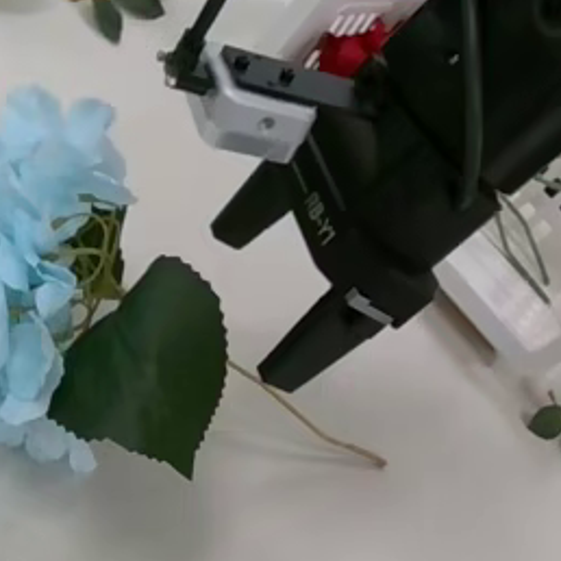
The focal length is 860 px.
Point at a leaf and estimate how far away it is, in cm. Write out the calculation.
Position in the image: (157, 372)
Edges: (87, 333), (222, 383)
Size in the image = √((222 - 87)² + (383 - 333)²) = 144 px
Physical size ≈ 6.2 cm
Depth = focal length × physical size / size in the image = 860 × 6.2 / 144 = 37.0 cm
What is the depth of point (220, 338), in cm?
35.9
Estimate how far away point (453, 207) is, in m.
0.35
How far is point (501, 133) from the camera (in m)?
0.34
